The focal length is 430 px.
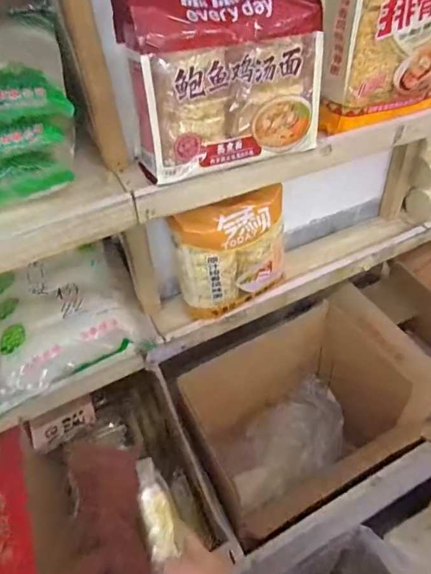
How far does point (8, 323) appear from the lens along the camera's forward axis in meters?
0.640

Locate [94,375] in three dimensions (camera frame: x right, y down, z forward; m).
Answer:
(-0.177, 0.129, 0.651)

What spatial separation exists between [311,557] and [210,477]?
0.286 meters

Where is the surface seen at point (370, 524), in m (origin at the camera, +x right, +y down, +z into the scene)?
(0.288, 0.439, 0.835)

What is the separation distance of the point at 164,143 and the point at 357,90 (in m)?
0.276

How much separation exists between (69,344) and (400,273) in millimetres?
695

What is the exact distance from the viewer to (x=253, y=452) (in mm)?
858

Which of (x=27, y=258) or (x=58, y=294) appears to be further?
(x=58, y=294)

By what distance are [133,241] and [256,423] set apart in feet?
1.502

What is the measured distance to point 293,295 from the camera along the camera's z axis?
752mm

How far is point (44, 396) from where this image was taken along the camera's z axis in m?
0.629

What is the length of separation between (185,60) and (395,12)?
272 mm

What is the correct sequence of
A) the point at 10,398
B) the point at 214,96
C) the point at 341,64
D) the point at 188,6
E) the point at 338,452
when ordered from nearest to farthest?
1. the point at 188,6
2. the point at 214,96
3. the point at 341,64
4. the point at 10,398
5. the point at 338,452

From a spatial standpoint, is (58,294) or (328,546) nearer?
(58,294)

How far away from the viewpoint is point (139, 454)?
835 millimetres

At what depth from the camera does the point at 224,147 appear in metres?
0.489

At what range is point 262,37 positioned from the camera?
0.437 m

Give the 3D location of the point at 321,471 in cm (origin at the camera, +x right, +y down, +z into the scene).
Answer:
(18.9, 32.7, 79.6)

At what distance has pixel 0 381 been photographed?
60.1 centimetres

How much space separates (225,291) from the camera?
0.676 m

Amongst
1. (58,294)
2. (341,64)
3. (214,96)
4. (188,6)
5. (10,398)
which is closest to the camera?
(188,6)

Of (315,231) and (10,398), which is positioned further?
(315,231)

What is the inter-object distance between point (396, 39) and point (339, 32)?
7.0 cm
